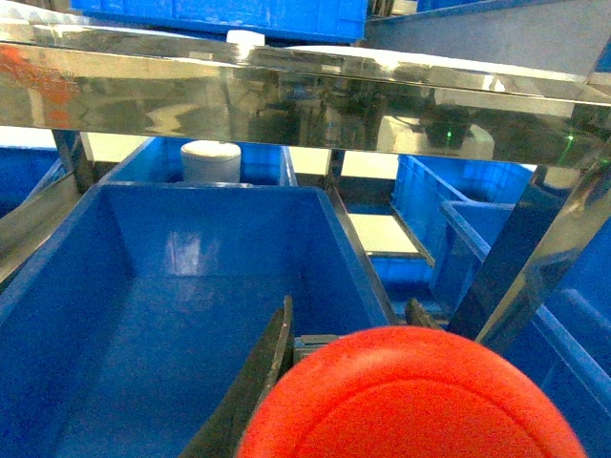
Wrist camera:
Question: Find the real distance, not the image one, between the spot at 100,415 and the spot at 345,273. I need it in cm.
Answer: My estimate is 32.5cm.

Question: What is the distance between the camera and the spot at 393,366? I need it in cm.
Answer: Its depth is about 6.5cm.

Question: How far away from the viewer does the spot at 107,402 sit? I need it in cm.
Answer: Estimated at 45.2cm.

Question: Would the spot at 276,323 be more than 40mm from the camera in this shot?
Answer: yes

